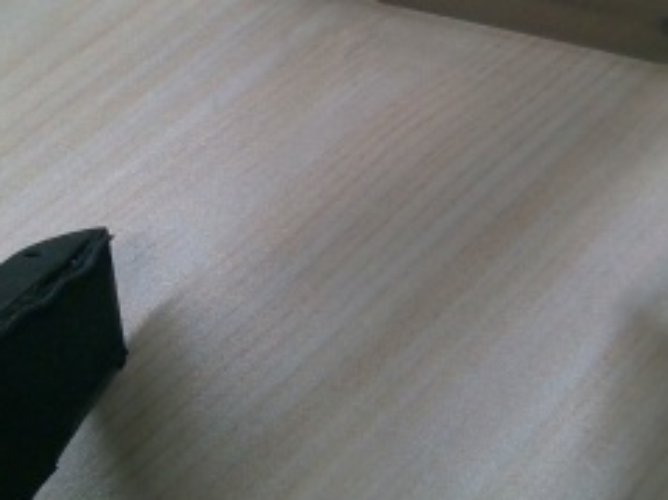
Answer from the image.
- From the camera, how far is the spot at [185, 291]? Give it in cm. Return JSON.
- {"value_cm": 10.7}
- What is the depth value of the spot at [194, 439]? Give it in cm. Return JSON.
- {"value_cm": 9.7}
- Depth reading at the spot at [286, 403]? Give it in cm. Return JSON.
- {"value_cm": 9.9}
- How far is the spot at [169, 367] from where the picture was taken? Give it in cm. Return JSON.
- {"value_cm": 10.2}
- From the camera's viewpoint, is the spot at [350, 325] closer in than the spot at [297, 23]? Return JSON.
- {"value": true}
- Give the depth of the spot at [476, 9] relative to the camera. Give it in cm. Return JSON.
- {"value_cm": 12.9}
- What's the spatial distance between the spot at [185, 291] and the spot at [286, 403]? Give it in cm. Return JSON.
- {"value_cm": 2.6}
